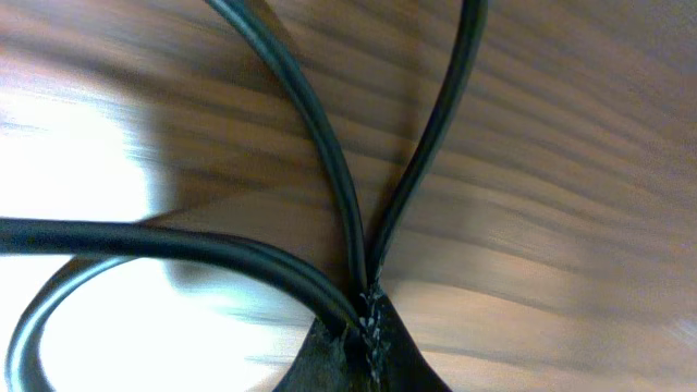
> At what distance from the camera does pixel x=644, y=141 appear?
I'd estimate 0.107 metres.
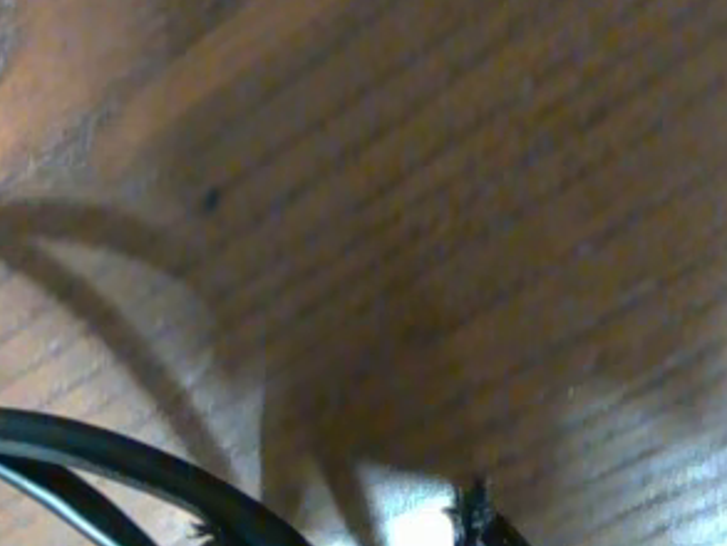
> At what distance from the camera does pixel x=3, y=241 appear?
I'd estimate 0.099 metres.
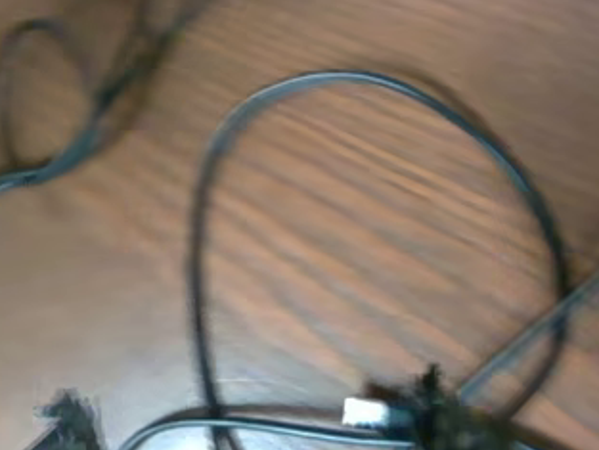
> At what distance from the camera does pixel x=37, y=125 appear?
I'd estimate 0.303 metres.
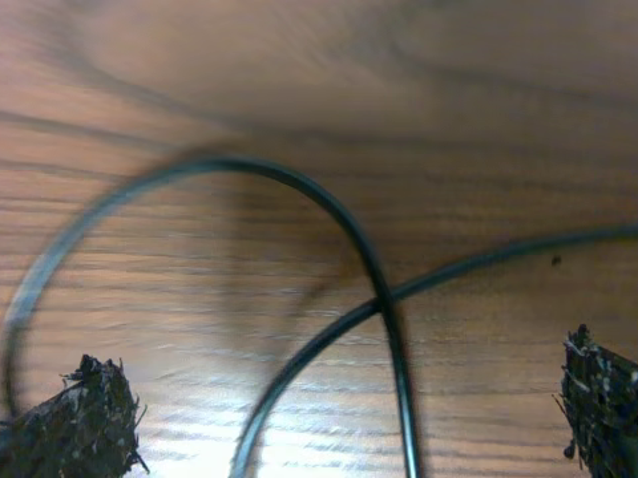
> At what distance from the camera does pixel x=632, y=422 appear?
I'd estimate 0.067 metres.
